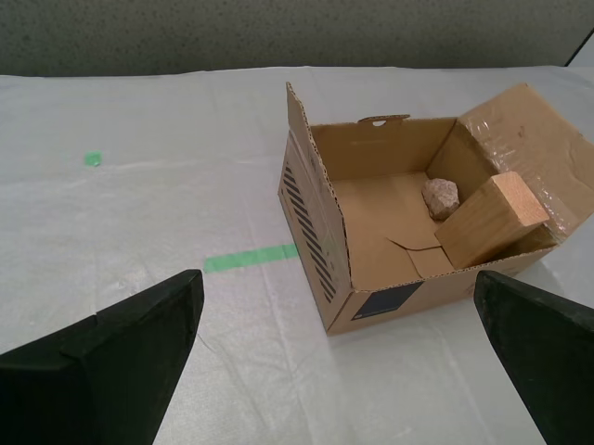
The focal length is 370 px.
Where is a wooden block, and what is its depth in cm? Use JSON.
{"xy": [491, 220], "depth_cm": 36.1}
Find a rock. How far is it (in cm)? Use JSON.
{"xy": [443, 197], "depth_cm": 43.8}
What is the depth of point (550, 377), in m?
0.078
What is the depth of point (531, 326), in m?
0.083
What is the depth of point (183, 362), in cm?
9.3
